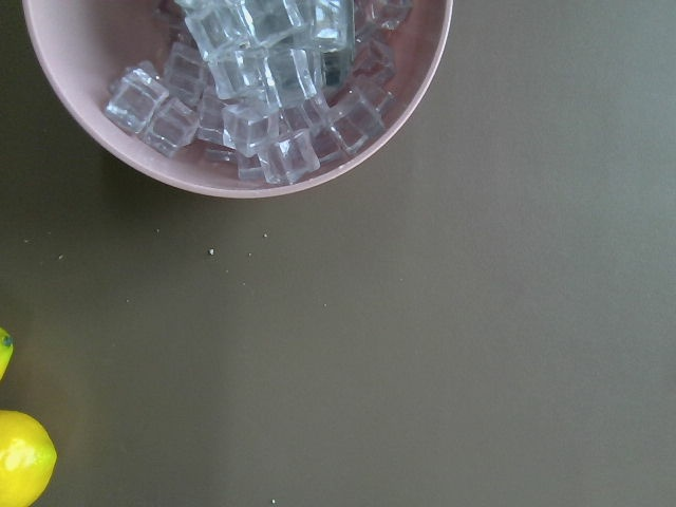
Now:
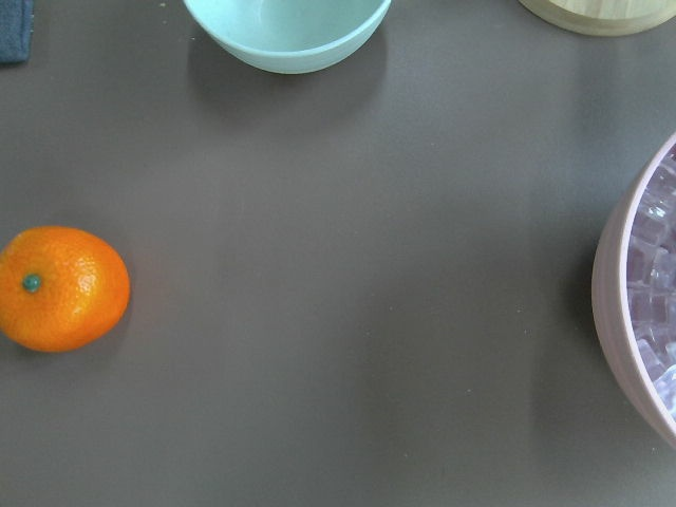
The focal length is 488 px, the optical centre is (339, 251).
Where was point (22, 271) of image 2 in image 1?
out of view
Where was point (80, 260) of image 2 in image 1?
out of view
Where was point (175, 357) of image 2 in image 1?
out of view
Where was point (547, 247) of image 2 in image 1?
out of view
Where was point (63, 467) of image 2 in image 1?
out of view
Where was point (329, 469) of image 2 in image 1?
out of view
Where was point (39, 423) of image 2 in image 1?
out of view
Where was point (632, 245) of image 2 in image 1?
out of view
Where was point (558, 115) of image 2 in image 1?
out of view
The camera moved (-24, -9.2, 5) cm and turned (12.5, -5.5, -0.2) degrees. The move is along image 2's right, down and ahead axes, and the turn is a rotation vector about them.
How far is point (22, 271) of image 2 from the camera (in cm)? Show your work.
Match in image 1: out of view, so can't triangulate
Estimated depth ≈ 26.2 cm
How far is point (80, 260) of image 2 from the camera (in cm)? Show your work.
Match in image 1: out of view, so can't triangulate
Estimated depth ≈ 26.8 cm
